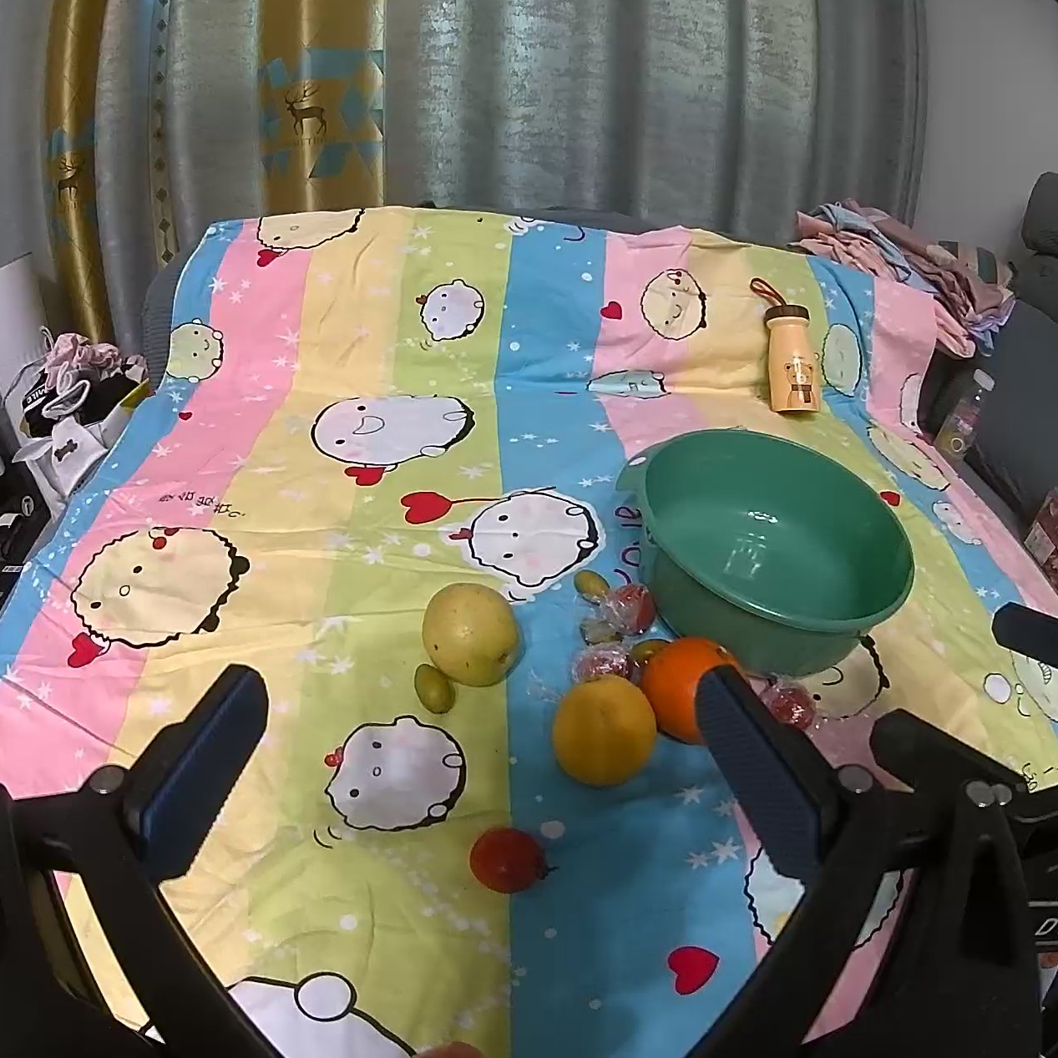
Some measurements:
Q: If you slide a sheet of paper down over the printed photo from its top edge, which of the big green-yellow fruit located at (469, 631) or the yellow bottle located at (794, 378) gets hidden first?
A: the yellow bottle
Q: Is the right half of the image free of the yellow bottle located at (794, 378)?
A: no
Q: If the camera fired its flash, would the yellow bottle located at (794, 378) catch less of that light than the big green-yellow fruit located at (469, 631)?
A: yes
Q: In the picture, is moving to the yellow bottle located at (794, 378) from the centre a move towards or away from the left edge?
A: away from
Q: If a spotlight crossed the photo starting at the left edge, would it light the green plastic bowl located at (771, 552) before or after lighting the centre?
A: after
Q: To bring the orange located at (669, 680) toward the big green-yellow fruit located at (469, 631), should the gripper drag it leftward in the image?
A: yes
